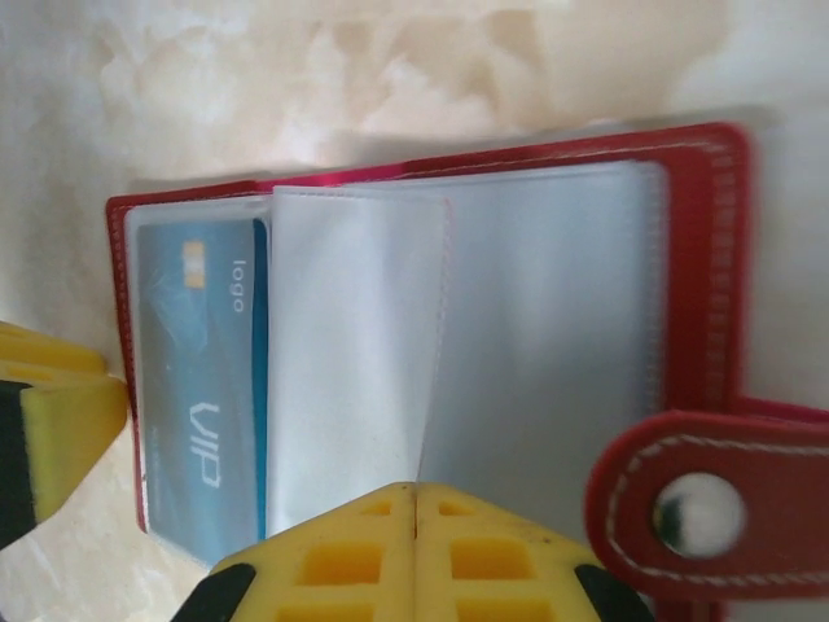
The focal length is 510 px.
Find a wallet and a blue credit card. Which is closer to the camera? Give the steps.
Wallet: at (551, 346), depth ≈ 8.8 cm
Blue credit card: at (200, 290), depth ≈ 12.1 cm
Depths: 8.8 < 12.1
Closer: wallet
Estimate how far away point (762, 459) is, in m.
0.067
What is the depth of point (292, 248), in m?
0.107
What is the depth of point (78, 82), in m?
0.163
